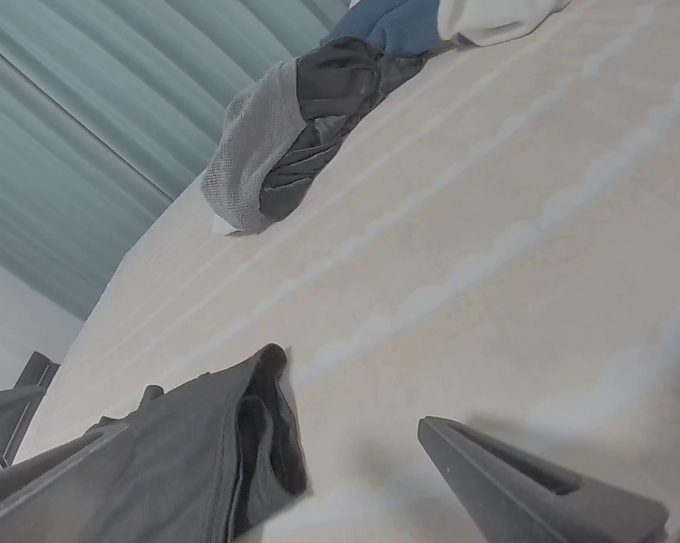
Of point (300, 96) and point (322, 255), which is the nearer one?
point (322, 255)

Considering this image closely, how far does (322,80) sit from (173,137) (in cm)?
141.1

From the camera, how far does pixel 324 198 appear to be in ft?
0.97

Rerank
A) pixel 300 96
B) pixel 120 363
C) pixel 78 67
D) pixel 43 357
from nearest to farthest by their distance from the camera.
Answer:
pixel 300 96
pixel 120 363
pixel 78 67
pixel 43 357

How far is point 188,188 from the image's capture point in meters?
1.15

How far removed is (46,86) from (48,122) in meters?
0.21

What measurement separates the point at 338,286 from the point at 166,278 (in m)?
0.43

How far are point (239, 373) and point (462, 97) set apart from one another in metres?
0.28

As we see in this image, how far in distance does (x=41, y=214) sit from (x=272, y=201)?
7.150 feet

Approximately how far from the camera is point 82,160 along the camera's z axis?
1.31 meters

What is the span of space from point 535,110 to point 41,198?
2341mm

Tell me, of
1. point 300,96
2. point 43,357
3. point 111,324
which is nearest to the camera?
point 300,96

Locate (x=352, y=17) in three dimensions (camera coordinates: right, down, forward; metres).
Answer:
(0.032, -0.321, 0.336)

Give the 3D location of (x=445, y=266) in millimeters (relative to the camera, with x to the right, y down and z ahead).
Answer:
(55, -3, 163)

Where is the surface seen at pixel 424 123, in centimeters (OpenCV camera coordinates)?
(7.8, -12.9, 26.4)

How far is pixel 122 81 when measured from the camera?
113.8 cm

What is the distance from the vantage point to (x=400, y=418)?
12.8 centimetres

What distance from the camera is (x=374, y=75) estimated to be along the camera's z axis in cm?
35.3

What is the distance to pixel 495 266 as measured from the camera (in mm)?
145

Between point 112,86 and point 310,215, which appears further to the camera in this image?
point 112,86

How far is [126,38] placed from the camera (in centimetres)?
101.8

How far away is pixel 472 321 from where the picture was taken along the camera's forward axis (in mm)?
137

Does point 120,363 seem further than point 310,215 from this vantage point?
Yes
